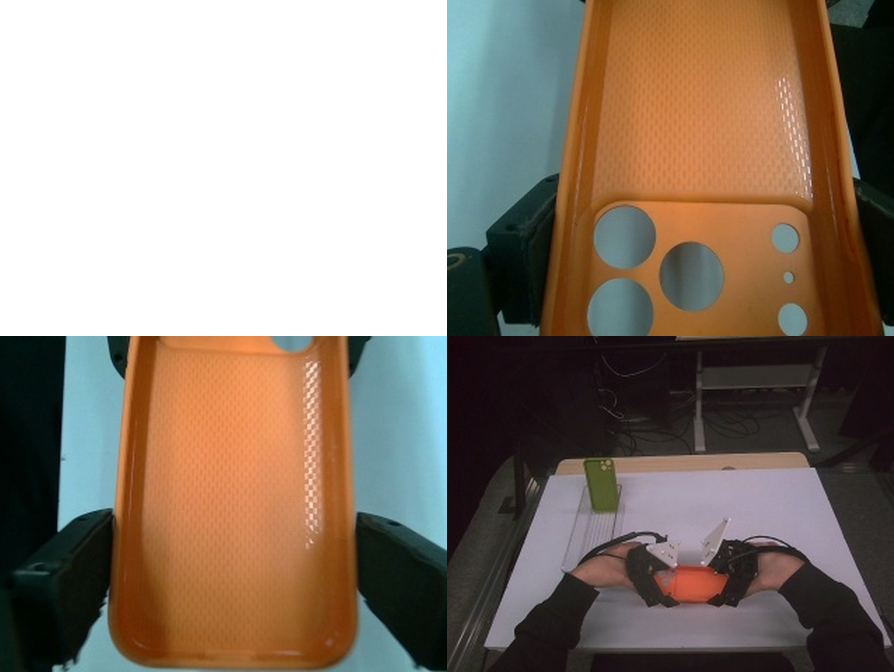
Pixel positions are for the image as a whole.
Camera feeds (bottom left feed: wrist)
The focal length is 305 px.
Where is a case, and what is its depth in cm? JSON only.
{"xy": [231, 497], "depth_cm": 10.0}
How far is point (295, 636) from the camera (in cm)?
8.8
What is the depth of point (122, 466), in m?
0.091
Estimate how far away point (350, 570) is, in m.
0.086
